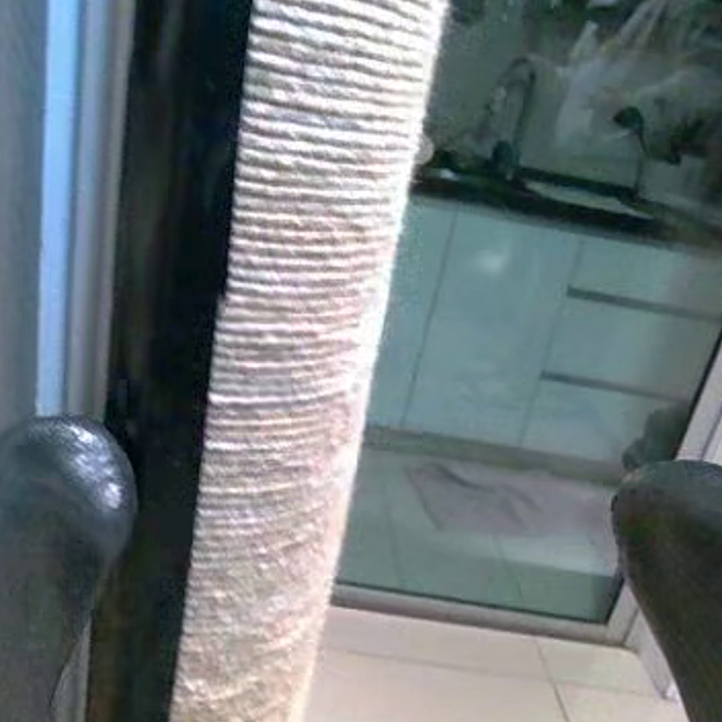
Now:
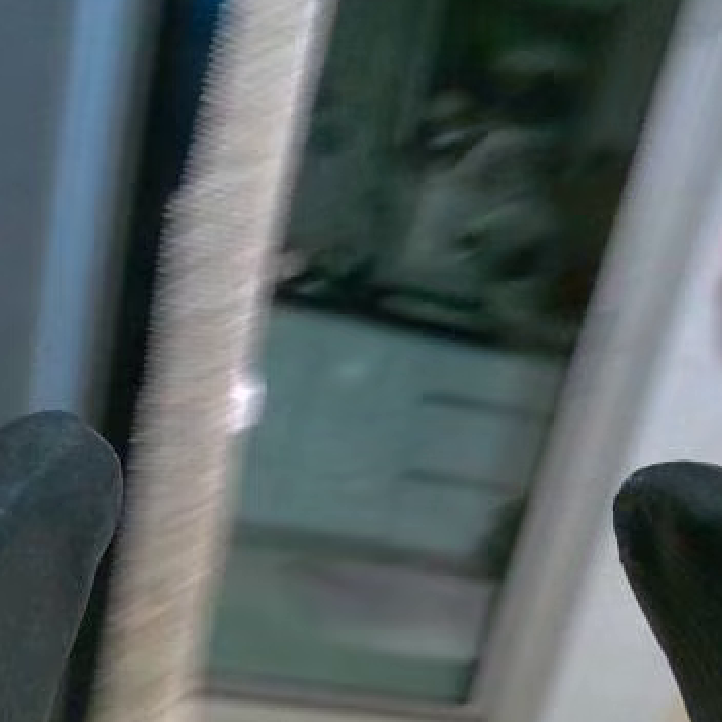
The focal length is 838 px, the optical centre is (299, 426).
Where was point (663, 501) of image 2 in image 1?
on the gripper
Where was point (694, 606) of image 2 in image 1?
on the gripper
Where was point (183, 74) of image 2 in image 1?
out of view
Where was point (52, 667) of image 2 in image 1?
on the gripper
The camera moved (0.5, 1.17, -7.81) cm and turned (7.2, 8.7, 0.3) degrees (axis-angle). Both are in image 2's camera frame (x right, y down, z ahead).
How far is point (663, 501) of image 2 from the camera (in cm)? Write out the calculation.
In image 1: it moves with the camera, so can't triangulate
Depth ≈ 9.1 cm
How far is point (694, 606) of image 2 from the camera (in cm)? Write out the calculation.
In image 1: it moves with the camera, so can't triangulate
Depth ≈ 8.3 cm
